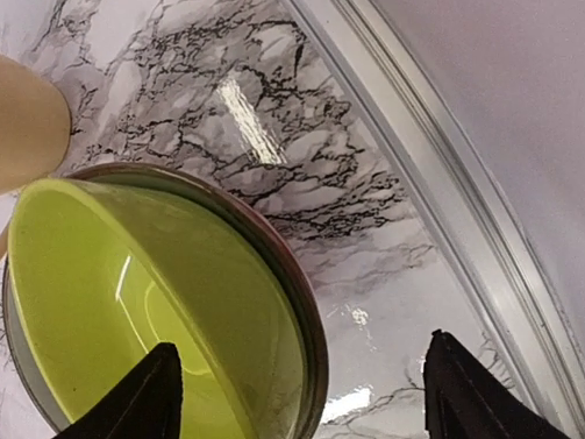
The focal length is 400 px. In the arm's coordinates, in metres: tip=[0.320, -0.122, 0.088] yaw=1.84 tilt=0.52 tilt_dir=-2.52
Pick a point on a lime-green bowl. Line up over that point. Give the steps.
Lime-green bowl: at (101, 262)
Going straight down, the gripper lands at: (300, 360)
Gap right in the image ≈ -0.081 m
Gap up in the image ≈ 0.015 m
Image right, in the arm's axes = (cos(yaw), sin(yaw)) = (cos(1.84), sin(1.84)) = (-0.266, 0.964)
Image up, in the arm's axes = (-sin(yaw), cos(yaw)) = (-0.964, -0.266)
Move = gap right × image right + gap up × image up = -0.081 × (-0.266, 0.964) + 0.015 × (-0.964, -0.266) = (0.007, -0.082) m
New position = tip + move = (0.320, -0.122) + (0.007, -0.082) = (0.327, -0.204) m
Length of the move = √(0.007² + (-0.082)²) = 0.082 m
Lined up already (within 0.02 m)? 0.082 ≥ 0.02, so no
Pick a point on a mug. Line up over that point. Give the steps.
Mug: at (0, 121)
Going straight down, the gripper lands at: (300, 360)
Gap right in the image ≈ -0.139 m
Gap up in the image ≈ 0.073 m
Image right, in the arm's axes = (cos(yaw), sin(yaw)) = (cos(1.84), sin(1.84)) = (-0.266, 0.964)
Image up, in the arm's axes = (-sin(yaw), cos(yaw)) = (-0.964, -0.266)
Move = gap right × image right + gap up × image up = -0.139 × (-0.266, 0.964) + 0.073 × (-0.964, -0.266) = (-0.033, -0.153) m
New position = tip + move = (0.320, -0.122) + (-0.033, -0.153) = (0.287, -0.275) m
Length of the move = √((-0.033)² + (-0.153)²) = 0.157 m
Lined up already (within 0.02 m)? 0.157 ≥ 0.02, so no
